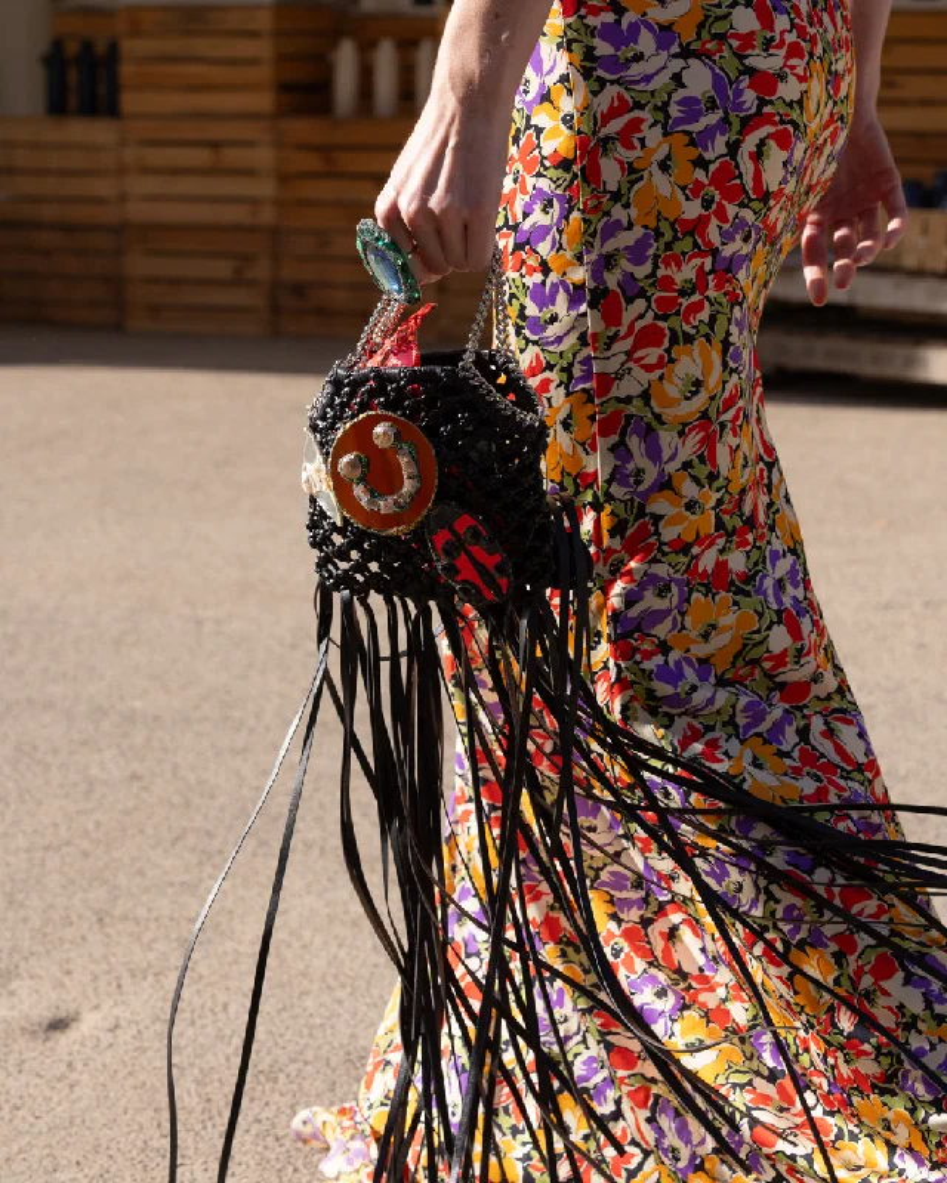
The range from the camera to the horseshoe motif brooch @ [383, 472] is 186.9 cm.
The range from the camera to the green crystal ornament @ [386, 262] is 188.5 cm.
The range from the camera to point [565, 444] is 201.1 cm.
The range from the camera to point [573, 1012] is 222.6 cm.
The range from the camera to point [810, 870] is 198.7 cm.
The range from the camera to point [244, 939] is 280.0 cm.
